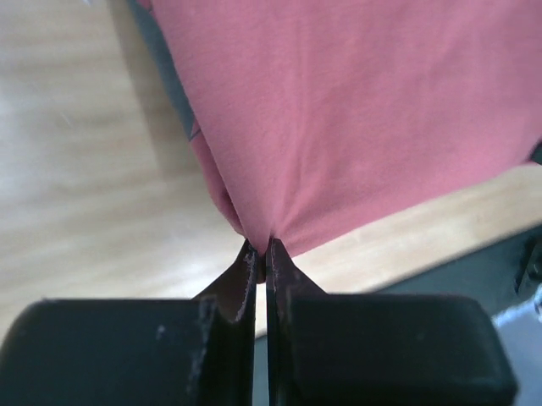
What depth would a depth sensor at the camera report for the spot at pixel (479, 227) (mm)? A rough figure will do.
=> ~277 millimeters
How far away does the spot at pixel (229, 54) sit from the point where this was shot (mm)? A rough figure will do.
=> ~129 millimeters
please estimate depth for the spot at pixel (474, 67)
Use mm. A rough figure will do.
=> ~178 millimeters
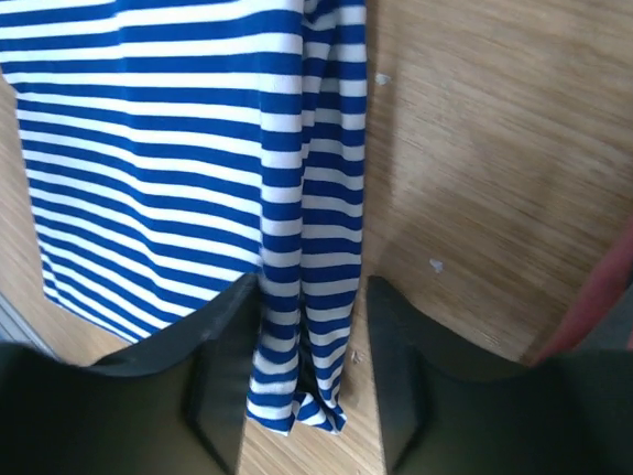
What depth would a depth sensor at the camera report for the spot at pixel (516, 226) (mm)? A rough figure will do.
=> ~118 millimeters
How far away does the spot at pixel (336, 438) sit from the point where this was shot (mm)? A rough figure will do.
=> ~192 millimeters
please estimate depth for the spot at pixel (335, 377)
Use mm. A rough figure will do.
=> ~163 millimeters
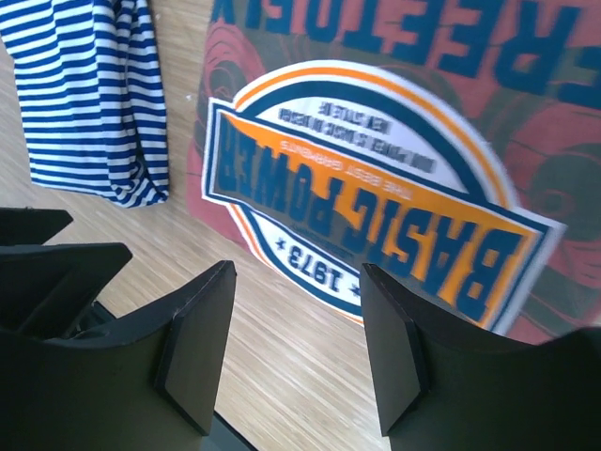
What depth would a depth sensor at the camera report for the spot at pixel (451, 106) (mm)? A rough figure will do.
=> ~139 millimeters
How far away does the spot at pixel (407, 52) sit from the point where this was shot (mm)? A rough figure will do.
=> ~142 millimeters
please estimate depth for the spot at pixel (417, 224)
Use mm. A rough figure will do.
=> ~159 millimeters
